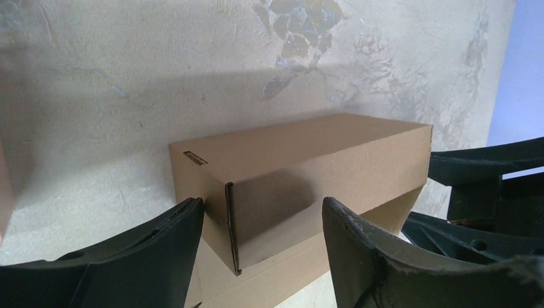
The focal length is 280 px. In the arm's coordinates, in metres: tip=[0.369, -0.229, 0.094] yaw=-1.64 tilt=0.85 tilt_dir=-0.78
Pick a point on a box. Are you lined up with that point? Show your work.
Box: pixel (263, 172)
Spot straight below the gripper: (261, 203)
Error right in the picture ≈ -0.007 m
Error up in the picture ≈ 0.021 m
Picture right, in the arm's axes = (cos(yaw), sin(yaw)) = (cos(-1.64), sin(-1.64)) = (-0.069, -0.998)
Picture up, in the arm's axes = (-sin(yaw), cos(yaw)) = (0.998, -0.069)
Move = error right · picture right + error up · picture up = -0.007 · (-0.069, -0.998) + 0.021 · (0.998, -0.069) = (0.021, 0.006) m
Target = tip + move = (0.369, -0.229) + (0.021, 0.006) = (0.390, -0.223) m
Length of the move = √(0.021² + 0.006²) = 0.022 m
Lined up (within 0.02 m)? 0.022 ≥ 0.02, so no
